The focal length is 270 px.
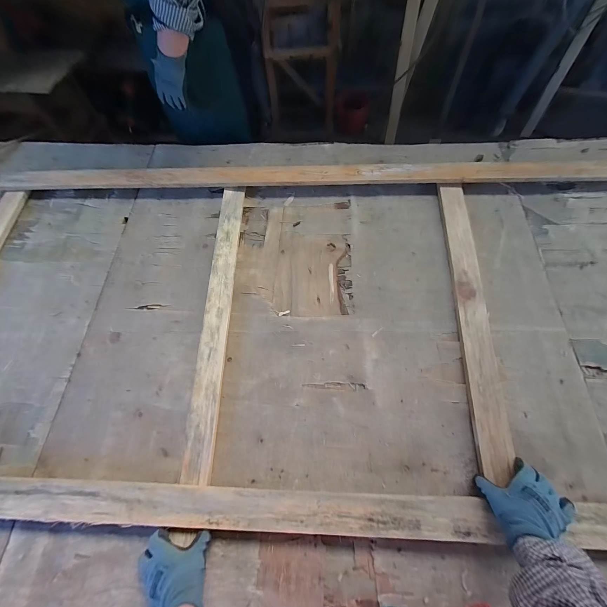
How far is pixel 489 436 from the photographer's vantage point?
0.502m

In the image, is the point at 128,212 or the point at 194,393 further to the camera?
the point at 128,212

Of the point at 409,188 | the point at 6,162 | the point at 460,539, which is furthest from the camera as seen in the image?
the point at 6,162

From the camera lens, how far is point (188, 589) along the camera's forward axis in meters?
0.381

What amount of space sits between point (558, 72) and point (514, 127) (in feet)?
0.805

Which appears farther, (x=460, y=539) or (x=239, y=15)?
(x=239, y=15)

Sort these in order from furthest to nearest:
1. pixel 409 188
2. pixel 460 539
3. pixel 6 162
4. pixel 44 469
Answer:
pixel 6 162 > pixel 409 188 > pixel 44 469 > pixel 460 539

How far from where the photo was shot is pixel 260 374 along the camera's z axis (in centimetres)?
58.9

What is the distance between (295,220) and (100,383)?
0.609m

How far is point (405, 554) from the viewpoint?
457 millimetres

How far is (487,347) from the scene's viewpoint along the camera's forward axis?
1.878ft

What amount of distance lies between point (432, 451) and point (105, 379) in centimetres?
70.1

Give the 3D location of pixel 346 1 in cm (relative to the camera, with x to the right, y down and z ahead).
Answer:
(21.9, -153.4, 136.1)

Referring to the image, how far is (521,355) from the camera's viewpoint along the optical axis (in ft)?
1.861

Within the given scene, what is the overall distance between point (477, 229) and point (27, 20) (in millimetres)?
2157

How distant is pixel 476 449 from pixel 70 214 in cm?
116.6

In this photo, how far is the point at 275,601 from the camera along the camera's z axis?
43.7 centimetres

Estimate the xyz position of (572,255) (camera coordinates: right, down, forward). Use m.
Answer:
(0.657, -0.116, 0.653)

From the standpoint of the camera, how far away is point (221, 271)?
67.0 cm

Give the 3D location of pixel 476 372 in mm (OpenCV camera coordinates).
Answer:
(356, 143, 551)

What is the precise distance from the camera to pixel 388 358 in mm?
588

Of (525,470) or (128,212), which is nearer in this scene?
(525,470)

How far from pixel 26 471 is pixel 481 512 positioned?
0.830 meters
